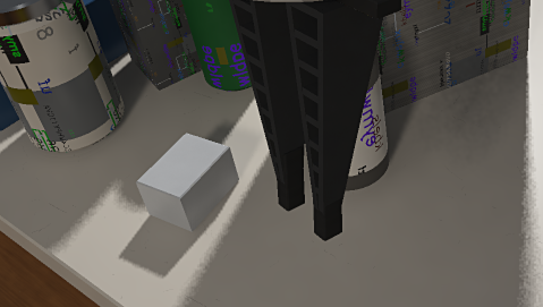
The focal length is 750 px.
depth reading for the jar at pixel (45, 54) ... 23.5 in
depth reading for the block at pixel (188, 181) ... 21.8 in
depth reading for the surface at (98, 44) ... 25.3 in
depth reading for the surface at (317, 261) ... 20.5 in
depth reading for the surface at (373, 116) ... 20.9 in
